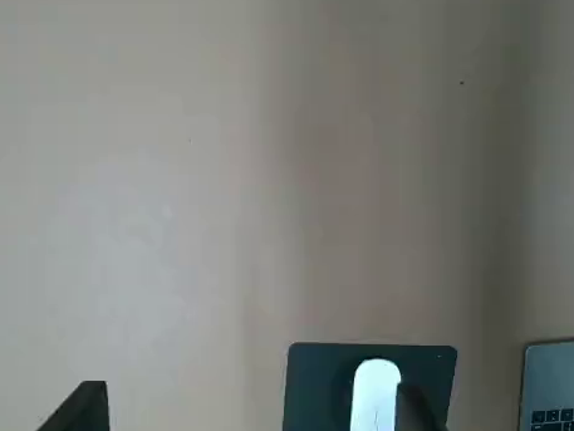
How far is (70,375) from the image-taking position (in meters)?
0.55

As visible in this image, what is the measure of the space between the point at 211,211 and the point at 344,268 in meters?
0.16

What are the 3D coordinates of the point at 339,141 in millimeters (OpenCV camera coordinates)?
(57, -80, 531)

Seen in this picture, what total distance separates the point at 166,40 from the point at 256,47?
92mm

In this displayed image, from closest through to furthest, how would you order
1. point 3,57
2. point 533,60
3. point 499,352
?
point 3,57
point 533,60
point 499,352

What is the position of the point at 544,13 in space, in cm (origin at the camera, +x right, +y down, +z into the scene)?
(27.5, -21.6, 52.8)

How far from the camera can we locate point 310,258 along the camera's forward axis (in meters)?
0.55

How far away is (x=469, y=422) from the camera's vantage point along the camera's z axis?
60.9cm

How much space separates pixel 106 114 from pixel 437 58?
0.35 metres

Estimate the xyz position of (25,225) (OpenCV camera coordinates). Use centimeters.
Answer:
(-27.9, 1.1, 51.5)

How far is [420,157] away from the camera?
1.780ft

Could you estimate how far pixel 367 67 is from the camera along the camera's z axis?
0.52 metres

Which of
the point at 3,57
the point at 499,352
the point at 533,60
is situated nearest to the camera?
the point at 3,57

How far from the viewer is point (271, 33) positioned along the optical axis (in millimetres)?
505

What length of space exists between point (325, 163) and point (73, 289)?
311mm

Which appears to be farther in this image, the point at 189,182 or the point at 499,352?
the point at 499,352

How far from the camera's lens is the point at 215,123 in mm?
515

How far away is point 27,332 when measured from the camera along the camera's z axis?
1.757 feet

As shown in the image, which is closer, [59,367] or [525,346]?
[59,367]

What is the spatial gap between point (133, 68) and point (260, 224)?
20.8 cm

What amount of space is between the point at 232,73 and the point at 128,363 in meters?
0.34

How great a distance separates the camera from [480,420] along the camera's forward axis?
2.000 feet

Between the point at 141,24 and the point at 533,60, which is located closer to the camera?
the point at 141,24
